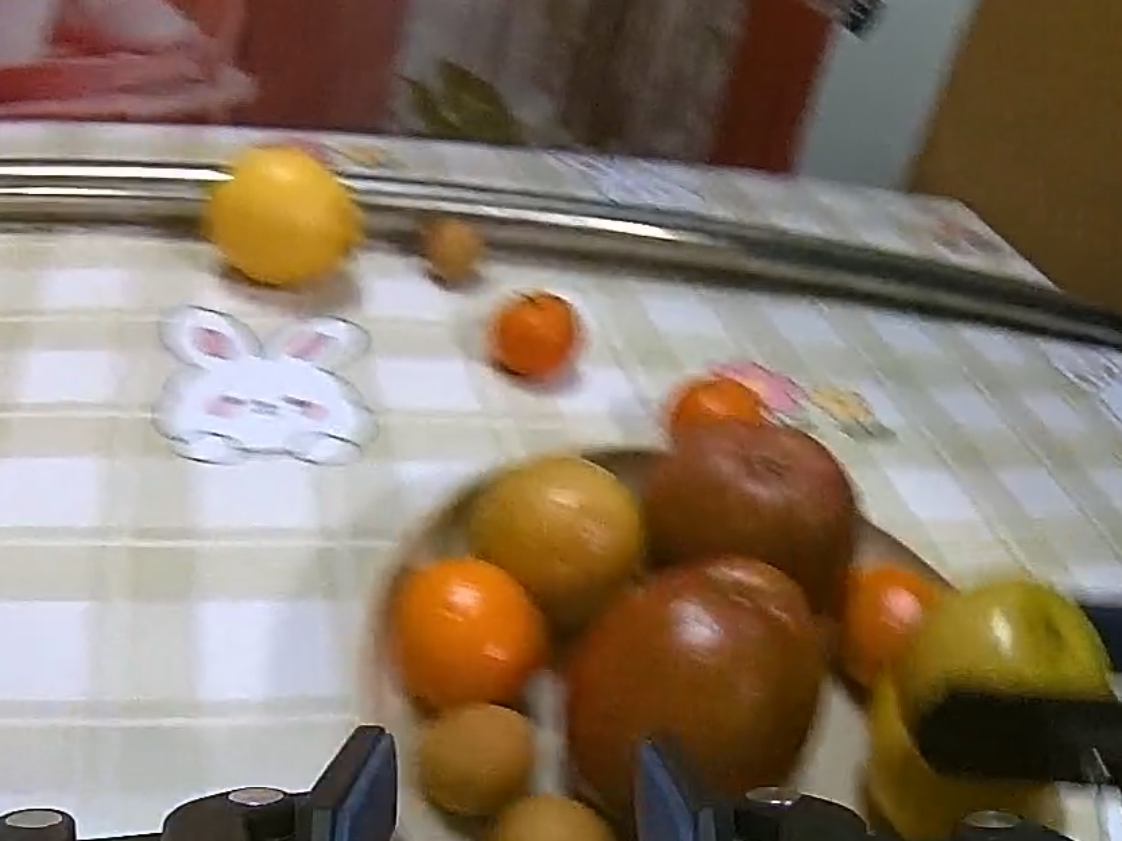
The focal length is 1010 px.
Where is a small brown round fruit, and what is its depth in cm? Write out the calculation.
Pixel: (474, 754)
Endpoints: (417, 760), (534, 760)
Size in the image = 534 - 417 = 117 px
Actual size ~ 2.6 cm
Depth = focal length * actual size / size in the image = 1010 * 2.6 / 117 = 22.4 cm
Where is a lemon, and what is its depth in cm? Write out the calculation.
Pixel: (278, 219)
Endpoints: (240, 272), (325, 166)
Size in the image = sqrt((325 - 240)**2 + (272 - 166)**2) = 136 px
Actual size ~ 5.3 cm
Depth = focal length * actual size / size in the image = 1010 * 5.3 / 136 = 39.4 cm
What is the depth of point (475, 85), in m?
0.750
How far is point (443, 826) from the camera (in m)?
0.215
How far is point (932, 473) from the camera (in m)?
0.395
